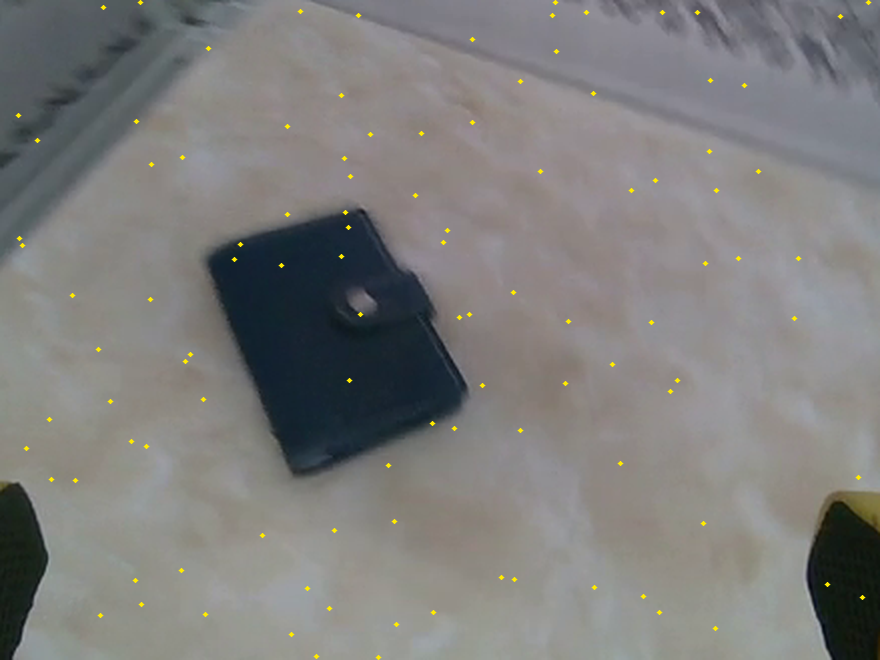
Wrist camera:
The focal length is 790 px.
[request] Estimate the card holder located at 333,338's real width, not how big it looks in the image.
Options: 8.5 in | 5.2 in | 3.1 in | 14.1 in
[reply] 3.1 in
